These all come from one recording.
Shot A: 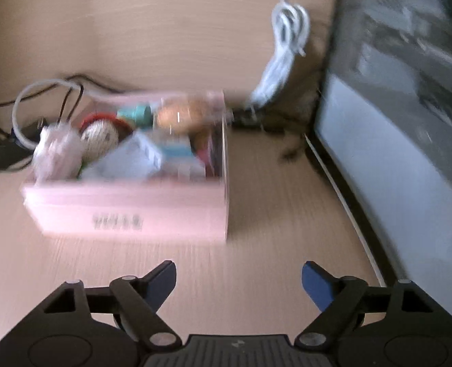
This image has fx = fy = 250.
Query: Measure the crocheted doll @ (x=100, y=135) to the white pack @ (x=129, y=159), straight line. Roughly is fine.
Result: about 46 mm
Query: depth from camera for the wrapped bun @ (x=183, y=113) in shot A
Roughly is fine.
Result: about 251 mm
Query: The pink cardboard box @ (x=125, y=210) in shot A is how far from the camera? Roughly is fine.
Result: about 193 mm
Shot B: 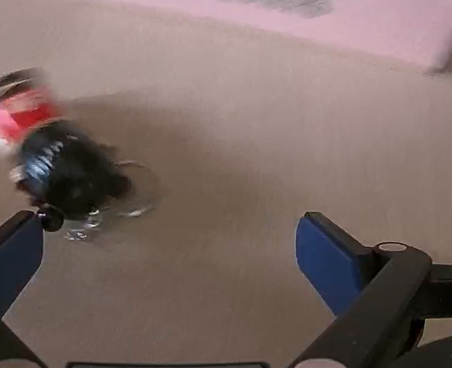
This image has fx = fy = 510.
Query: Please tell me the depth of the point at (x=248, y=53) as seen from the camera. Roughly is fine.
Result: about 252 mm
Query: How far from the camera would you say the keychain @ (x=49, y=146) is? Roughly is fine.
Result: about 159 mm
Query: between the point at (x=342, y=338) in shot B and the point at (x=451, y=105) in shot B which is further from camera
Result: the point at (x=451, y=105) in shot B
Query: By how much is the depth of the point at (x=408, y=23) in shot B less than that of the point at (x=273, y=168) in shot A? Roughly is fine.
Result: 75 mm
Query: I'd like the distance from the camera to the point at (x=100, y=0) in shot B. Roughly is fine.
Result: about 246 mm
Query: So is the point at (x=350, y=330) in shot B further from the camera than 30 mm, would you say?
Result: yes
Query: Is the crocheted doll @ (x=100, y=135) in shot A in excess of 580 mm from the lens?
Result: no
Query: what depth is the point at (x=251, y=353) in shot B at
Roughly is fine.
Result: about 169 mm
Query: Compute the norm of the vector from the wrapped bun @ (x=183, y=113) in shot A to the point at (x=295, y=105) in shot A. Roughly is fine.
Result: about 190 mm
